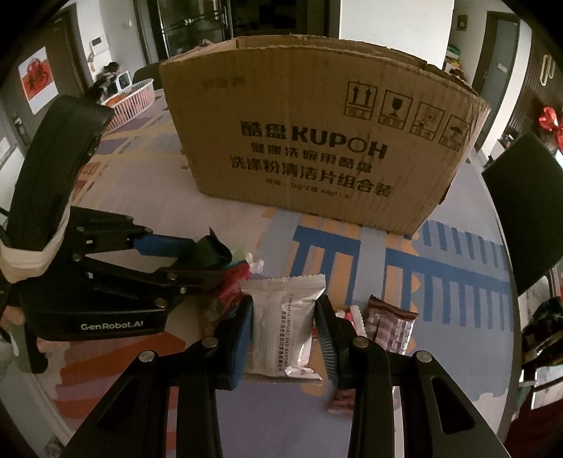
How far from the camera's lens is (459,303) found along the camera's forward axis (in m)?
0.154

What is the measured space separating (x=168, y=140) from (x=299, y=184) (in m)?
0.287

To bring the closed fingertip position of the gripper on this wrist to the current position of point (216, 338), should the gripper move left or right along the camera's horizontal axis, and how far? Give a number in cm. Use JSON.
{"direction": "left", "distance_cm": 2.8}

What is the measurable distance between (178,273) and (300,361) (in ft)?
0.296

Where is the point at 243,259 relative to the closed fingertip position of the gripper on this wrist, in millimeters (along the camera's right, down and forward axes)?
(-36, -22, 53)

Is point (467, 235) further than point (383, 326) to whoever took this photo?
Yes

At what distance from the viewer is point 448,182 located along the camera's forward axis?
0.399 feet

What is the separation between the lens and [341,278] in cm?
17.6

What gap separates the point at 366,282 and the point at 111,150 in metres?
0.530

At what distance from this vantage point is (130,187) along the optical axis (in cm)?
25.1

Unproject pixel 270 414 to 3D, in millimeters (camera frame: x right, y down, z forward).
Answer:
(-10, 124, 120)

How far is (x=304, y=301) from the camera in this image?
0.108m

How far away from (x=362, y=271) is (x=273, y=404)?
0.130 metres

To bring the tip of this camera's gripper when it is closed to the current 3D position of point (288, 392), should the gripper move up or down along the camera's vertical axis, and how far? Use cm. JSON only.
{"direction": "down", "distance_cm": 7.2}

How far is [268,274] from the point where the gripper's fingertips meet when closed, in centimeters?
5.3

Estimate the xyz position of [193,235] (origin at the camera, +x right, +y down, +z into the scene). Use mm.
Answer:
(-91, -7, 202)

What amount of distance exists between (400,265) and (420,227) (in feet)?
0.188

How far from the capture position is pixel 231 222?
0.685ft

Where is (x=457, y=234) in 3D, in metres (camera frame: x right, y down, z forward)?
(0.202, -0.010, 0.194)

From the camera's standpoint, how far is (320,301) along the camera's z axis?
10.6 centimetres

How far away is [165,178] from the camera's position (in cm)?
25.2

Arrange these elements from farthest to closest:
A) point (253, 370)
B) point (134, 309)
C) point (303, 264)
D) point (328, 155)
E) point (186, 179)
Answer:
1. point (186, 179)
2. point (303, 264)
3. point (328, 155)
4. point (253, 370)
5. point (134, 309)

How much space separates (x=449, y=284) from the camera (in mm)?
165

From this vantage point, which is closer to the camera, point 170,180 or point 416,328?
point 416,328

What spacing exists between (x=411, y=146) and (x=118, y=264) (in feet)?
0.946

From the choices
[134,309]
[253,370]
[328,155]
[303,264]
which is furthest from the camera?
[303,264]

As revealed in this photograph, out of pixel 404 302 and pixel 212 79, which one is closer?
pixel 212 79
